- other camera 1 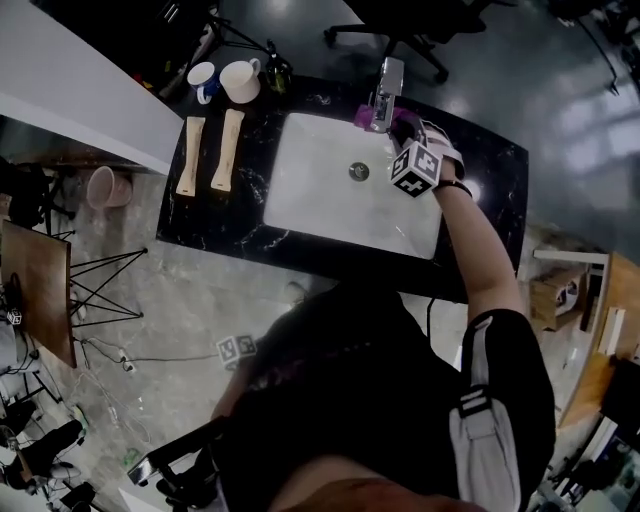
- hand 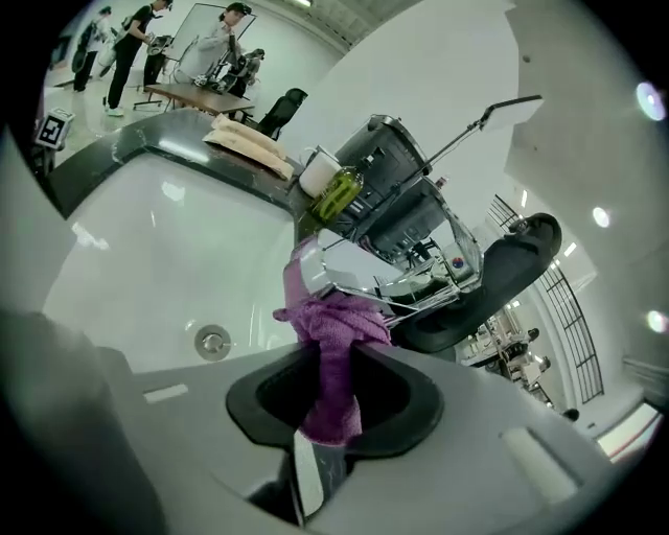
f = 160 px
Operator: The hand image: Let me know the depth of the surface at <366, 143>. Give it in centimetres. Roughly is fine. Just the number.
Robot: 90
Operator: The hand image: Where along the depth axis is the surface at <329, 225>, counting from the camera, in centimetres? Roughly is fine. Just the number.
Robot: 36
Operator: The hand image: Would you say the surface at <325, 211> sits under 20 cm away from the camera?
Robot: no
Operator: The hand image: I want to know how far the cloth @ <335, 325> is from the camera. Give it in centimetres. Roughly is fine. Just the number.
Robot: 10
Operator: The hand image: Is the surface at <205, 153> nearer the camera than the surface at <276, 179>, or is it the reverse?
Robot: surface at <205, 153>
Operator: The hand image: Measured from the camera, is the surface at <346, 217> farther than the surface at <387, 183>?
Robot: yes
